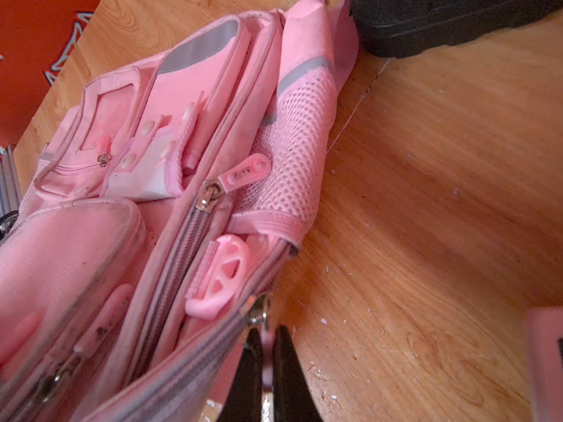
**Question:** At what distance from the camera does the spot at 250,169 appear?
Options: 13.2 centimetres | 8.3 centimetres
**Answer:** 13.2 centimetres

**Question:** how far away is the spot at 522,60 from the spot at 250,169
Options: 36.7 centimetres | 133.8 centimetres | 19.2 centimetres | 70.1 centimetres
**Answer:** 19.2 centimetres

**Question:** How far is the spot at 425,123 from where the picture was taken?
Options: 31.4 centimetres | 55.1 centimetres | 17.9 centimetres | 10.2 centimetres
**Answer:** 17.9 centimetres

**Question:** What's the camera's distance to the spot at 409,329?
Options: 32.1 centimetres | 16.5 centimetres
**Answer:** 16.5 centimetres

